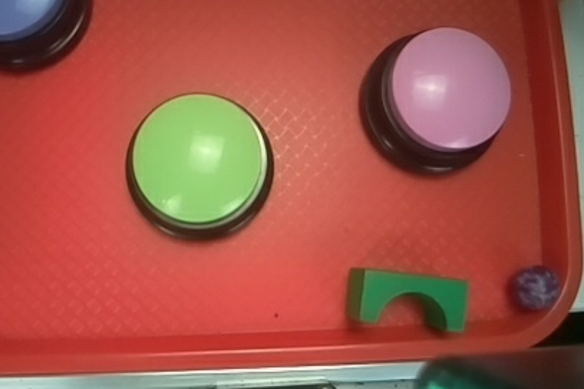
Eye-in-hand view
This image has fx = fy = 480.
Measured across, the green button at (x=198, y=161) comes to 83 mm.
The pink button at (x=448, y=91) lies at a distance from the green button at (x=198, y=161) of about 148 mm.
